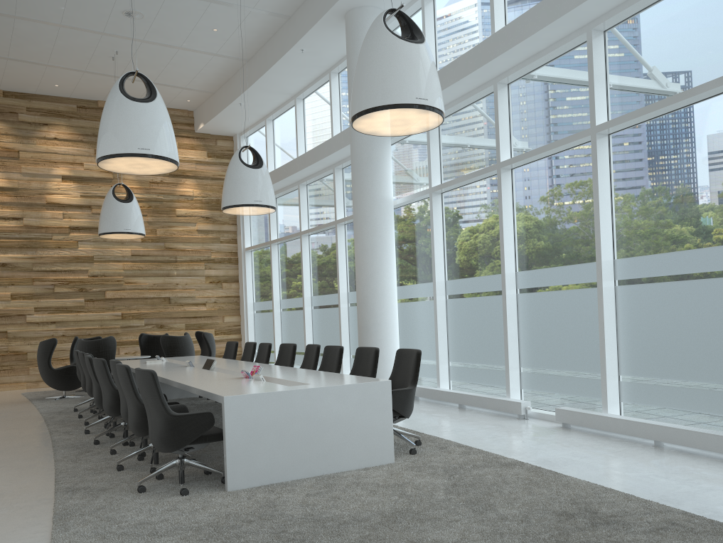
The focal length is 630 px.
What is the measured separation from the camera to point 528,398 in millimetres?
7855

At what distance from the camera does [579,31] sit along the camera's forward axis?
6952mm

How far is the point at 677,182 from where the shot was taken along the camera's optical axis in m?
5.99

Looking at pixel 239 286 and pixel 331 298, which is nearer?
pixel 331 298

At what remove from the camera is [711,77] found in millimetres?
5696

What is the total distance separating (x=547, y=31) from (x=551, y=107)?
90cm

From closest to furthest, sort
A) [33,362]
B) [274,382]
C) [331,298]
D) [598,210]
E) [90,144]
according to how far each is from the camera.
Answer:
[274,382]
[598,210]
[331,298]
[33,362]
[90,144]

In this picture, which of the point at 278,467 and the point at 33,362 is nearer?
the point at 278,467

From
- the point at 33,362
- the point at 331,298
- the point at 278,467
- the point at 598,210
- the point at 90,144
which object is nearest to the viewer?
the point at 278,467

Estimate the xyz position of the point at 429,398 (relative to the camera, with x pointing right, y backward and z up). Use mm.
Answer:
(998, -9204, -1869)

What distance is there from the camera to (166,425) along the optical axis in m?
4.72

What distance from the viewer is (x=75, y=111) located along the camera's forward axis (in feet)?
49.4

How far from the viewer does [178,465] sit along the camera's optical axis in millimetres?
4951

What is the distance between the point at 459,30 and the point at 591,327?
4.78 m

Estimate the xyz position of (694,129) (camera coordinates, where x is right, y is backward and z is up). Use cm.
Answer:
(303, -584, 128)

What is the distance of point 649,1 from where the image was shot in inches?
246

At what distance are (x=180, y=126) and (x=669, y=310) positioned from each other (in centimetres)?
1319

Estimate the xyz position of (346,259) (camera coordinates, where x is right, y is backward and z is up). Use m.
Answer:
(-0.29, -12.31, 0.23)

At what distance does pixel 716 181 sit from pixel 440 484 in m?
3.62

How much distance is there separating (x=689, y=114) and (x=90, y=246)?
1307 centimetres

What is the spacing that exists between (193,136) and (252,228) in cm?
273

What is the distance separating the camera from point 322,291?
43.3 feet

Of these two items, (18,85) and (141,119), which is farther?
(18,85)
